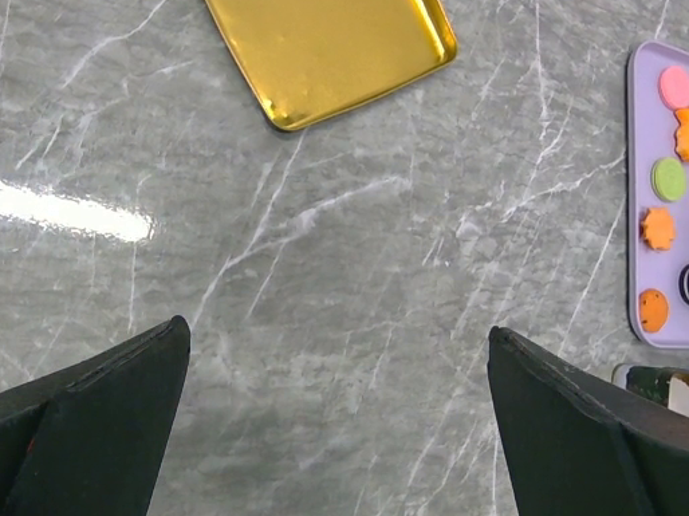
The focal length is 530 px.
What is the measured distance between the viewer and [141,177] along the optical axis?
0.334 m

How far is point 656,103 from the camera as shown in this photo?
52.9 cm

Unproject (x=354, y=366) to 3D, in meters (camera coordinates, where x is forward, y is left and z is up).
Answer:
(0.380, -0.007, -0.079)

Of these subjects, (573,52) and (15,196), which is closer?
(15,196)

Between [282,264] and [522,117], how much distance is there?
0.840 ft

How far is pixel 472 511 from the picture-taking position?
40.8 centimetres

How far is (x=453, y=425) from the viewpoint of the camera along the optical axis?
408 mm

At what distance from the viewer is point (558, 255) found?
1.523 ft

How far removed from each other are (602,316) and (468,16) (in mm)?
295

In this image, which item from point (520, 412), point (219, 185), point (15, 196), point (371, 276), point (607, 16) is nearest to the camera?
point (520, 412)

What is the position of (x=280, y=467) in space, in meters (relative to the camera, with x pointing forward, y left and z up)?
(0.352, 0.043, -0.142)

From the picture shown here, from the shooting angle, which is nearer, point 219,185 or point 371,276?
point 219,185

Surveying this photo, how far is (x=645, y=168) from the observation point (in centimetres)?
51.4

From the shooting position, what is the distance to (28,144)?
12.24 inches

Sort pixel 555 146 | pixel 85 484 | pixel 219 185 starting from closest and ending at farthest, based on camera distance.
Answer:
1. pixel 85 484
2. pixel 219 185
3. pixel 555 146

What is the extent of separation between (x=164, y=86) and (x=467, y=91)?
0.789 ft

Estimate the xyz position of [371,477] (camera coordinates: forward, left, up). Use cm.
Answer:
(37.8, -2.0, -16.1)

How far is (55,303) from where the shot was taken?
30.9cm

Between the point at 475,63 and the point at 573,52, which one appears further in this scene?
the point at 573,52

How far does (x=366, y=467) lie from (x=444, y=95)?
0.974 ft

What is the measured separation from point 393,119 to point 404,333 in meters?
0.165

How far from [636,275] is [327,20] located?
36.0 centimetres

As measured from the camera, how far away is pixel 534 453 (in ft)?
0.356
